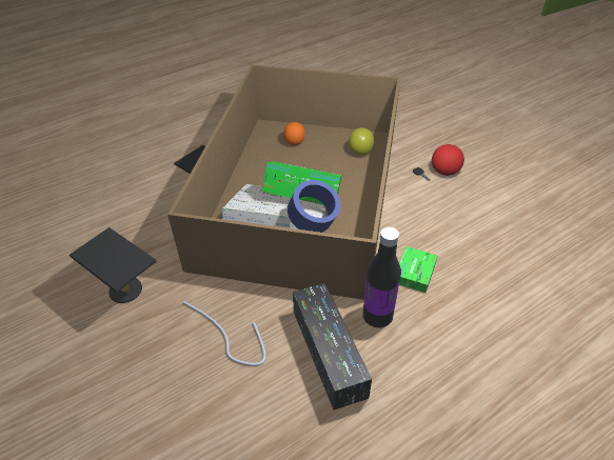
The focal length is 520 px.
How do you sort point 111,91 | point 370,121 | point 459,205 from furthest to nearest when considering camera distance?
point 111,91, point 370,121, point 459,205

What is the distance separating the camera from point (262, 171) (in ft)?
4.464

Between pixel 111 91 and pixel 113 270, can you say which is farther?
pixel 111 91

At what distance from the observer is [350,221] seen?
1.225 metres

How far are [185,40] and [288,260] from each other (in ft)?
4.005

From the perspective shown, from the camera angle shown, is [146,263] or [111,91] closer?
[146,263]

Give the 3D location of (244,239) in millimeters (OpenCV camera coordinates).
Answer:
(-120, 18, 1010)

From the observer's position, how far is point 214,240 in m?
1.030

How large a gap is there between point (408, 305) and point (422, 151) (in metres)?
0.525

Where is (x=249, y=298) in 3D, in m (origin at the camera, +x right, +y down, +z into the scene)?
(-0.119, 0.140, 1.072)

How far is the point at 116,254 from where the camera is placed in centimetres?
101.8

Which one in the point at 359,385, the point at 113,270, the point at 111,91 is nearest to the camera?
the point at 359,385

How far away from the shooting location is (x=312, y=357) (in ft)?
3.180

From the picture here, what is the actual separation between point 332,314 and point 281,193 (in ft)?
0.974

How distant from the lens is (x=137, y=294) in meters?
1.073

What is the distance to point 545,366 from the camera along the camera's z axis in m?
0.958

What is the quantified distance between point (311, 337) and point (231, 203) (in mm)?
351

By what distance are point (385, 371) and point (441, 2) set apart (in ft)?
5.530

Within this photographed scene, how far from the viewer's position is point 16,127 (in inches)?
59.82

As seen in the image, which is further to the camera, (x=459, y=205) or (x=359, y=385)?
(x=459, y=205)

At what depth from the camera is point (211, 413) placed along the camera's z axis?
2.946 feet

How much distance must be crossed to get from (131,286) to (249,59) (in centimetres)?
101.2

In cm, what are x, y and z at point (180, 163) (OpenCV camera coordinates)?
(-33.4, -17.6, 138.3)
